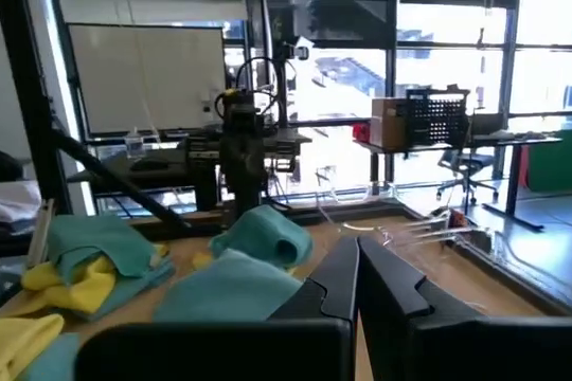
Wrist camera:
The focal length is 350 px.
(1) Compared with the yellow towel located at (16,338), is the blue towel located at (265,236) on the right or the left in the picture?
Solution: right
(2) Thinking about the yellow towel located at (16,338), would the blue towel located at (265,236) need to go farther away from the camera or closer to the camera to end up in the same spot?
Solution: closer
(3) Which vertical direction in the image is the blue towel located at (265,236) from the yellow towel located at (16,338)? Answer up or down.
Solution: up
